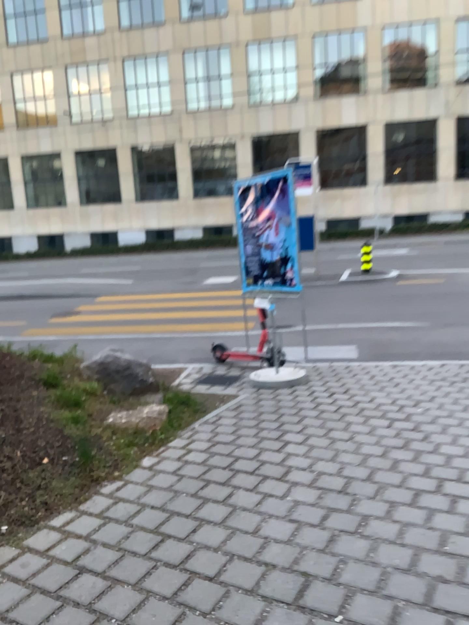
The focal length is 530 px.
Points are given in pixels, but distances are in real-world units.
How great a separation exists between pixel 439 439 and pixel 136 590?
242 centimetres

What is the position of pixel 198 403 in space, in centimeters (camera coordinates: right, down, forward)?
(-33, 91, 490)

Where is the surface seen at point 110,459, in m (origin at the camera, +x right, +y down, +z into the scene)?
(-0.83, 1.03, 3.52)

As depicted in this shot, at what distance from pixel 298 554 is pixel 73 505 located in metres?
1.36

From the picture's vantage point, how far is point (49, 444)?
358cm

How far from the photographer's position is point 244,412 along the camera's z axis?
4.61m

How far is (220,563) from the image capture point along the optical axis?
248cm

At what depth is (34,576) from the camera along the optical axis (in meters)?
2.46

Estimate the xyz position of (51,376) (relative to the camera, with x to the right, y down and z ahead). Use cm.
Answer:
(-157, 61, 452)

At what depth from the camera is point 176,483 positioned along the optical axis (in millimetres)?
3275

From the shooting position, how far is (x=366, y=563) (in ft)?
7.91

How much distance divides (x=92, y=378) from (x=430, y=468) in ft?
9.43

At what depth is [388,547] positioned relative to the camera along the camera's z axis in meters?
2.52

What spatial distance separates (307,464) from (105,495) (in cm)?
131

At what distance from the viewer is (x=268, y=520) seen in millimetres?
2818

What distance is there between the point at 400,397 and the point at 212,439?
1870 millimetres

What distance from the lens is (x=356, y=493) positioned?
3.06m
